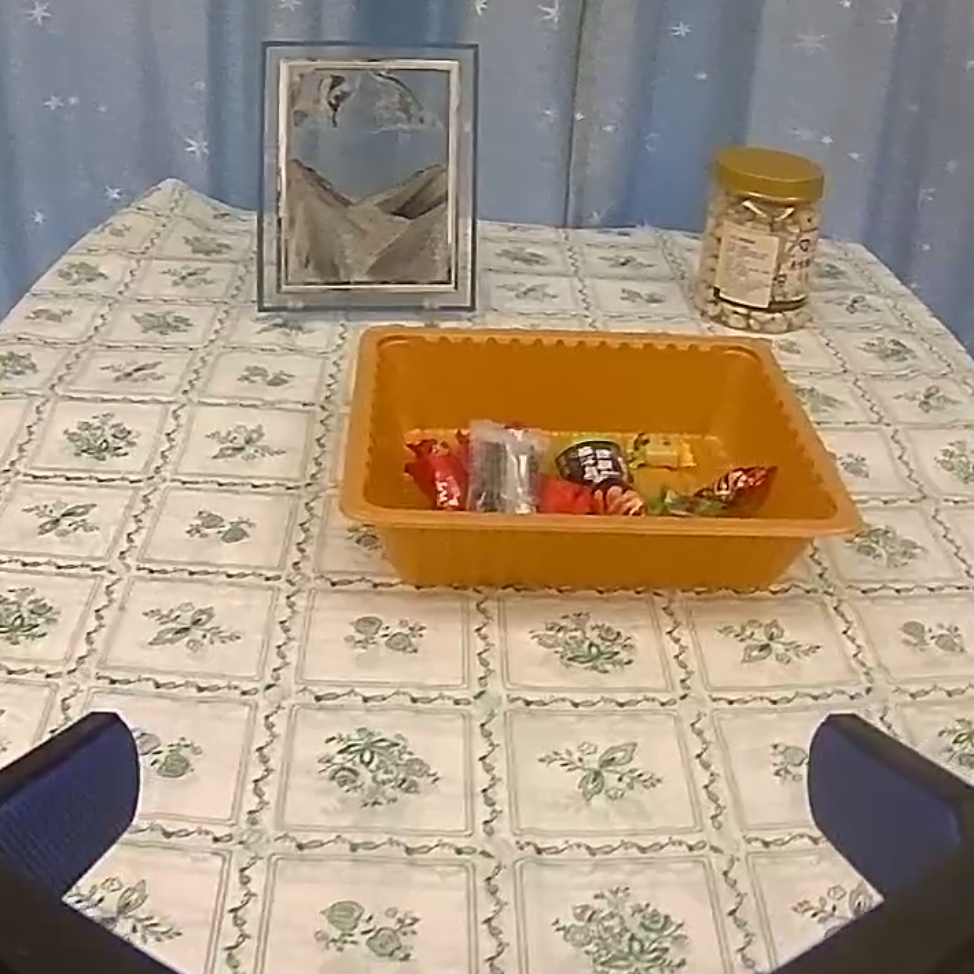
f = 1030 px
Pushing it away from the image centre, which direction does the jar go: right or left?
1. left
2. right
2
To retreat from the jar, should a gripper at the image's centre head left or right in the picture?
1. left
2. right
1
